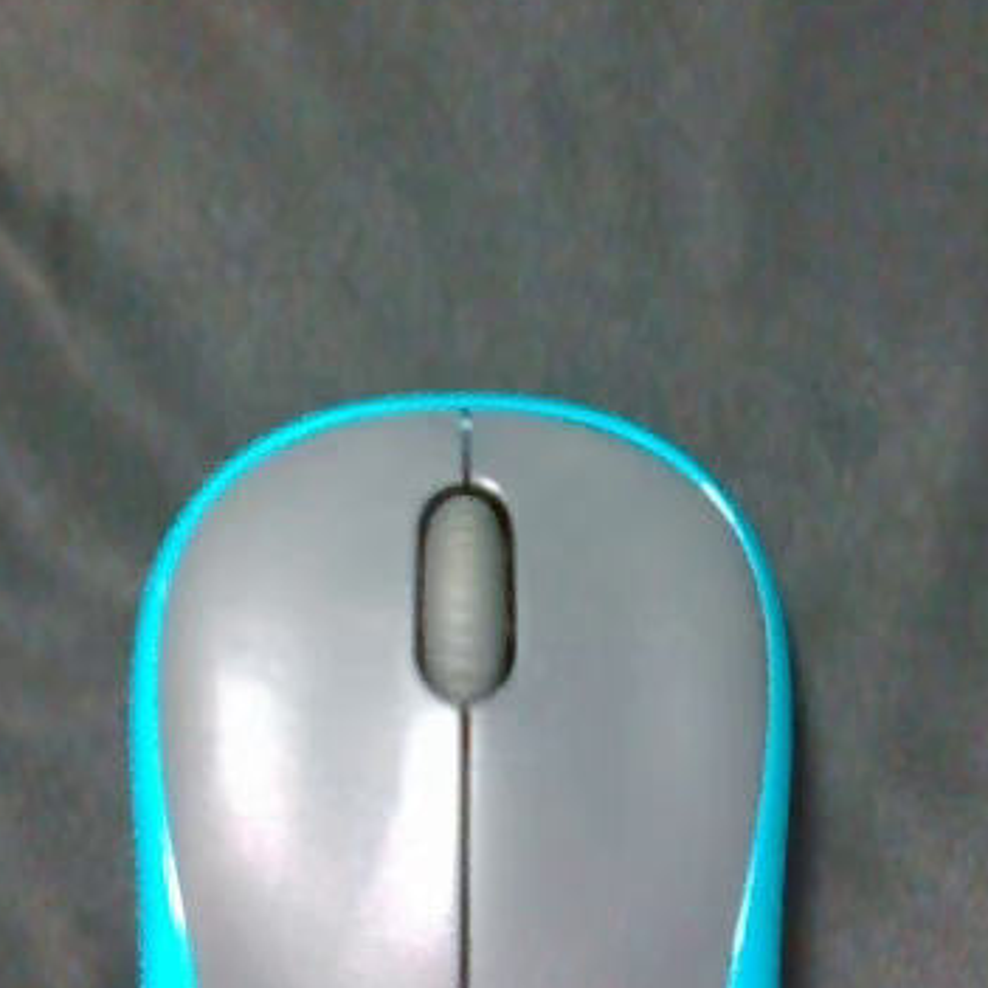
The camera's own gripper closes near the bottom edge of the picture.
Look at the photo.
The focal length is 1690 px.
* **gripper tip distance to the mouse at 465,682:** 2.5 cm
